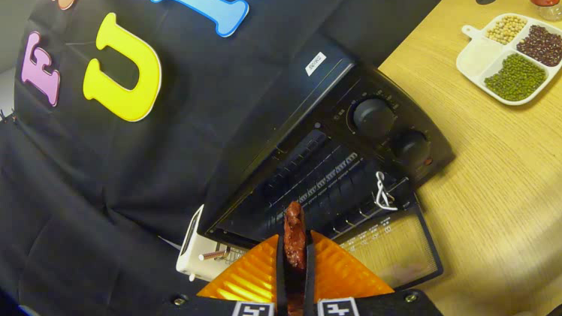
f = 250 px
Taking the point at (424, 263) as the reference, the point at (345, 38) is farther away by 26.8 cm.
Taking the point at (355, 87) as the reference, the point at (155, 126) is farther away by 45.5 cm.
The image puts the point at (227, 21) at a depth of 44.4 cm.
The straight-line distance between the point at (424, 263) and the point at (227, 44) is 57.0 cm.
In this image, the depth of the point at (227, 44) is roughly 48.1 cm.
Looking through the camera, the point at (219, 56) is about 50.1 cm away.
